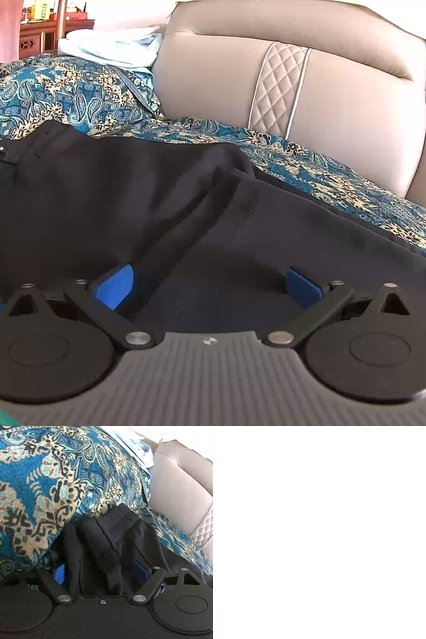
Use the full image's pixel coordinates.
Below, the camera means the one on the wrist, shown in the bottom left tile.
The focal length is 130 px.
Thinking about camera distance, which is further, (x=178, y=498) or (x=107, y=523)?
(x=178, y=498)

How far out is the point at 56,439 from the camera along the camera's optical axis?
4.71 inches

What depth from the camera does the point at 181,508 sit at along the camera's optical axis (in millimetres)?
428

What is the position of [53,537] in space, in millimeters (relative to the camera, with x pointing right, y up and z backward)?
(-51, -5, -116)

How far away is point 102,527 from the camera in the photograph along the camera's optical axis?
0.168 m

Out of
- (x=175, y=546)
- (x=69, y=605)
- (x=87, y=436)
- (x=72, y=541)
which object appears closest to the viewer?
(x=69, y=605)

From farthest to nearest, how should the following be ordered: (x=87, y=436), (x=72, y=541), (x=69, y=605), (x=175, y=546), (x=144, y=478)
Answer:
(x=144, y=478), (x=175, y=546), (x=87, y=436), (x=72, y=541), (x=69, y=605)

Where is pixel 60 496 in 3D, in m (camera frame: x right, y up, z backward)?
(-0.049, 0.039, -0.128)

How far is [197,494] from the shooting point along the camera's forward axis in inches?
15.72

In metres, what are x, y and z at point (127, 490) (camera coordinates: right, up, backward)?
(0.051, 0.100, -0.294)

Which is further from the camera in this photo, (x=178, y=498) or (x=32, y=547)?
(x=178, y=498)

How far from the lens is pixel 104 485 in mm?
191

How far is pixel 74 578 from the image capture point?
12.2 cm

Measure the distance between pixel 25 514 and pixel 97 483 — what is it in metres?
0.115

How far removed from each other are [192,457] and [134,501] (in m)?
0.375

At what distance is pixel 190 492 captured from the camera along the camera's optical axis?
40.7 cm

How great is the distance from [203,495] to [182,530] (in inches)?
7.03

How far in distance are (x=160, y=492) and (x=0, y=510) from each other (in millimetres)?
499

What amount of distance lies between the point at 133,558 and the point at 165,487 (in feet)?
1.295

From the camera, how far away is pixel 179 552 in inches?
11.54

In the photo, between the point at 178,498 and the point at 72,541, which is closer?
the point at 72,541

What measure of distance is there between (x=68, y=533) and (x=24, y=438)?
11.8 cm

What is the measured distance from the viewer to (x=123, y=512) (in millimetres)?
220
